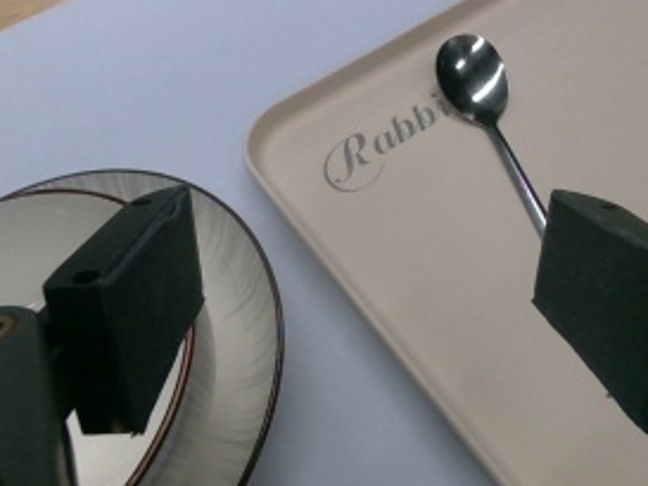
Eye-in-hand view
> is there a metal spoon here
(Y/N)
Y
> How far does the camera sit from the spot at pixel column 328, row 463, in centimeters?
The camera is 18.1 cm from the spot at pixel column 328, row 463.
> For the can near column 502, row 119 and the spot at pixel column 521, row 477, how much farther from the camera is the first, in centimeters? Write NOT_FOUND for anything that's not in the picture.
NOT_FOUND
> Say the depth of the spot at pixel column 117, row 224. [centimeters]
That's 9.2 cm.
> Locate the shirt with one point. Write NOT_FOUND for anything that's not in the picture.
NOT_FOUND
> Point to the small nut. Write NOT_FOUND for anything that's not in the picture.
NOT_FOUND
